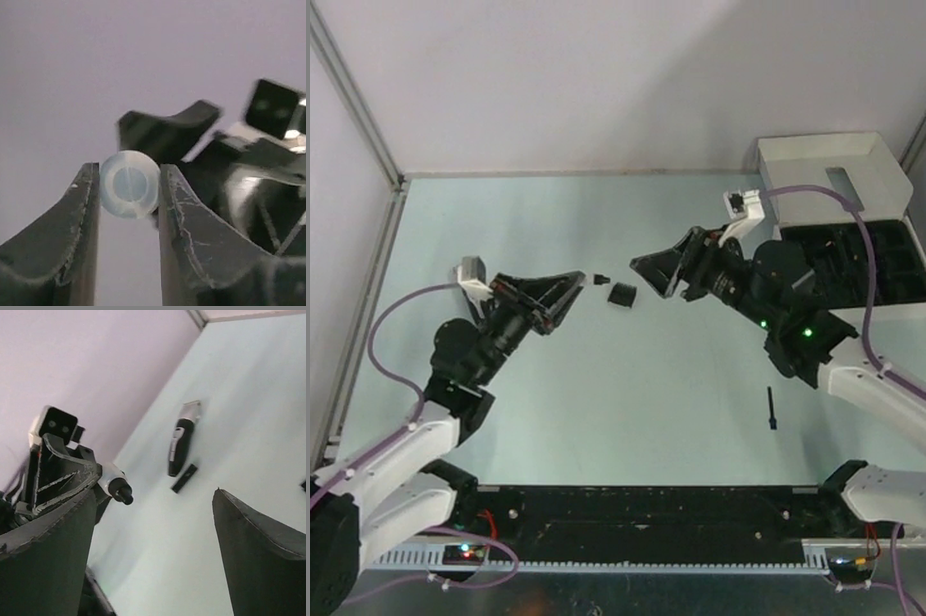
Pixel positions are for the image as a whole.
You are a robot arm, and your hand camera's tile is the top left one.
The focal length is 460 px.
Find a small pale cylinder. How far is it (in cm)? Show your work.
Pixel: (128, 183)
Endpoints: (128, 218), (131, 150)
Size in pixels = sqrt((131 - 128)^2 + (218 - 150)^2) = 68 px
True size: about 2.0 cm
Distance = focal length * true size / size in pixels = 460 * 2.0 / 68 = 13.5 cm
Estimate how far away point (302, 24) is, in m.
0.885
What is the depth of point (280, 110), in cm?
35.7
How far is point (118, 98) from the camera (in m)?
0.858
